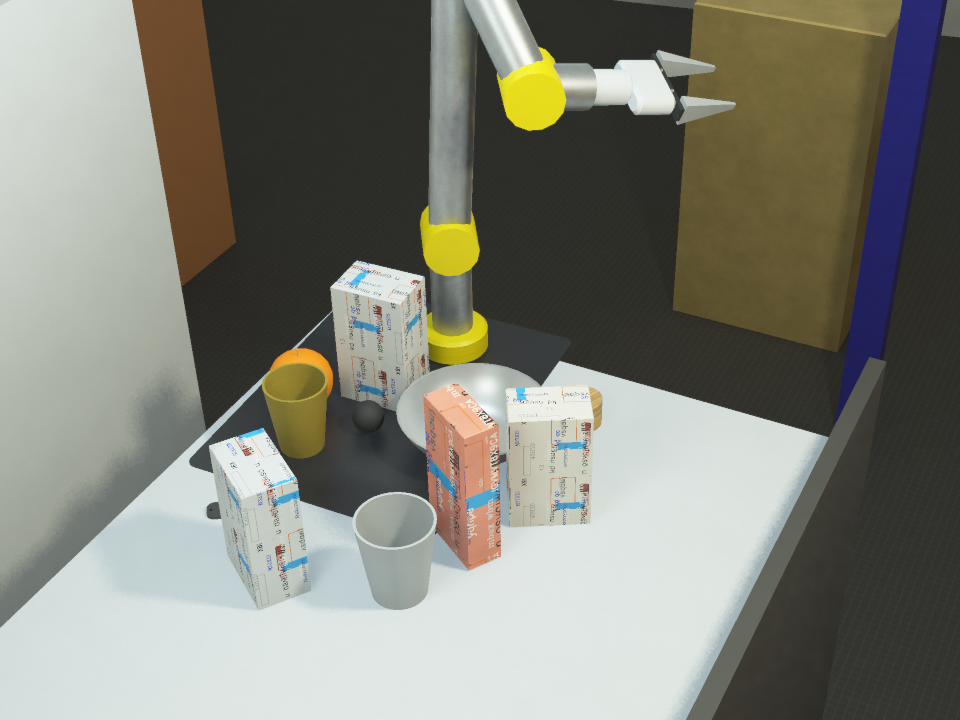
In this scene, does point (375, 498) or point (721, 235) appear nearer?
point (375, 498)

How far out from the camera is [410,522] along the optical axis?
5.066 feet

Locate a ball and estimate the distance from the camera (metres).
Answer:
[368,416], 1.746 metres

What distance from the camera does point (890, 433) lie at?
2.96 meters

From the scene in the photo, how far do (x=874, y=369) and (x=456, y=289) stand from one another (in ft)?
1.71

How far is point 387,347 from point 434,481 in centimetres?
23.3

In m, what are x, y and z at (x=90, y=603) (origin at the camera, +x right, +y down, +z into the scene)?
(-0.418, 0.261, 1.550)

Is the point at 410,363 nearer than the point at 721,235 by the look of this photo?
Yes

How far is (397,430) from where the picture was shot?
177.4 cm

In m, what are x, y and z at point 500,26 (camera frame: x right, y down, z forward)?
(0.022, -0.365, 1.582)

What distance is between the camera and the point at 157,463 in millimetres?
2242

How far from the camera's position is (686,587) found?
155.0cm

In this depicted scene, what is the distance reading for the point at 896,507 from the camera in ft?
9.11

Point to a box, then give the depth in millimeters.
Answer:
[549, 455], 1570 millimeters

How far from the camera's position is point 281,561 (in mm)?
1513

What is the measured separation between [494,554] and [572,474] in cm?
12.2

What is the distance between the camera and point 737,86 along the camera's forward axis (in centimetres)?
294.2

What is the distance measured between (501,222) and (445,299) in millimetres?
1849
